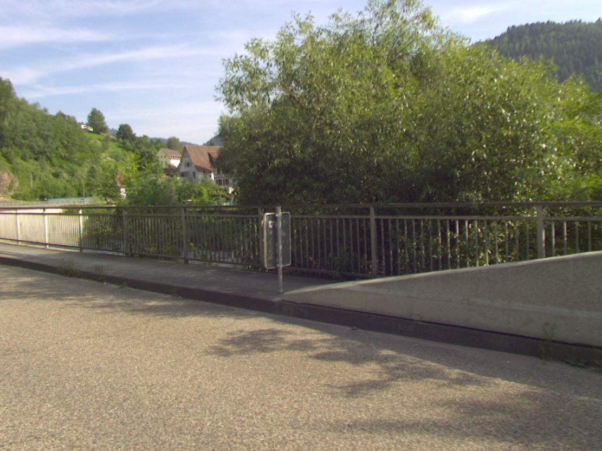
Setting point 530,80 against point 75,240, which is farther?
point 75,240

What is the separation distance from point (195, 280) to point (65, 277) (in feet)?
12.4

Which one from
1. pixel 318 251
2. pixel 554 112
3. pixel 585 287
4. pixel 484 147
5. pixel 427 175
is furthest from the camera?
pixel 318 251

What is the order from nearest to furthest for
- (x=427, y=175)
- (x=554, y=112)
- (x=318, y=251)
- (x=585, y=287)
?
(x=585, y=287) < (x=554, y=112) < (x=427, y=175) < (x=318, y=251)

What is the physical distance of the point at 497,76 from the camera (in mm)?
7479

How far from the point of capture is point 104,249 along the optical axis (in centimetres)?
1364

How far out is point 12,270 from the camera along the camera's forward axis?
43.5 ft

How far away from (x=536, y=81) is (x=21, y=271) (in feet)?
38.8

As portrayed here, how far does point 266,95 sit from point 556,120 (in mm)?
4404

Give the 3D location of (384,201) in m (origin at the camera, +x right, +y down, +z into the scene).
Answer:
(1.41, -0.39, 9.04)

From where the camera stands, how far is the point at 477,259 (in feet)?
23.8

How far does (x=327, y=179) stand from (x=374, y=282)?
6.07 feet

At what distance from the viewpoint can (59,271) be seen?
11.6 m

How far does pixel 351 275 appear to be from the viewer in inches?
329

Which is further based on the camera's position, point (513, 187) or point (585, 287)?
point (513, 187)

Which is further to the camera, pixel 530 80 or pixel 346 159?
pixel 346 159

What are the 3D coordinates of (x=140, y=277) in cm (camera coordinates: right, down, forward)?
(-301, 94, 1021)

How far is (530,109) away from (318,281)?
401 centimetres

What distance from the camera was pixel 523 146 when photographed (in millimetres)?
7128

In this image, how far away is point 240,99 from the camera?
9967 mm

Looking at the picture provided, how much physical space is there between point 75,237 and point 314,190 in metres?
8.40

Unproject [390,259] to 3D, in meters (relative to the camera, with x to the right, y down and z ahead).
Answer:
(1.56, 0.57, 9.46)

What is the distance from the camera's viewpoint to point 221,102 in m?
9.91
